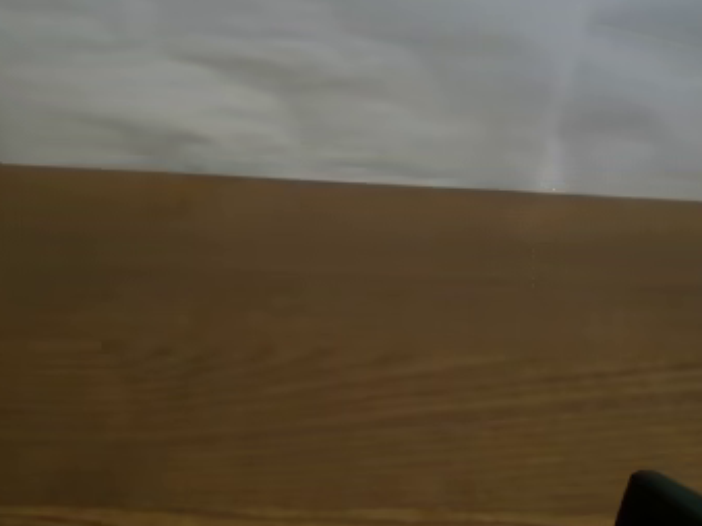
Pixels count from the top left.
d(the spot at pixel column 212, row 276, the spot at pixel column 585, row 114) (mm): 386
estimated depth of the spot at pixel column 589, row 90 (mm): 632
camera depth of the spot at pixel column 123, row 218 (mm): 538
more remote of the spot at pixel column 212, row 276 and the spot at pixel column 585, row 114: spot at pixel column 585, row 114
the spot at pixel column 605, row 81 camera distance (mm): 630
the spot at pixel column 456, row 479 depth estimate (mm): 336
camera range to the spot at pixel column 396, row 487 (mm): 327
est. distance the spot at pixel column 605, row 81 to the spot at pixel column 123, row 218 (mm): 445
